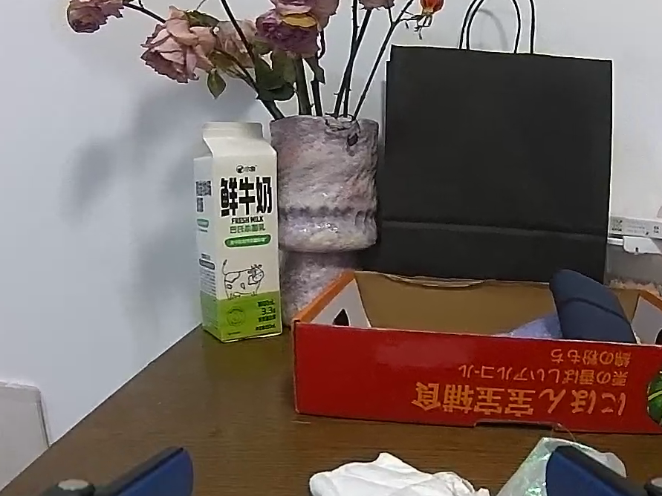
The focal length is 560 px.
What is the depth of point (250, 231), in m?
0.568
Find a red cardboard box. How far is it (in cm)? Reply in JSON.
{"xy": [383, 347], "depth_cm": 38.0}
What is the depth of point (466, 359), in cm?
37.4
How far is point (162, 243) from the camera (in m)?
0.738
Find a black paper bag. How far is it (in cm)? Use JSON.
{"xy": [494, 173], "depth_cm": 58.0}
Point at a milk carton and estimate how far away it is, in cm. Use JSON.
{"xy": [238, 162], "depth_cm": 54.6}
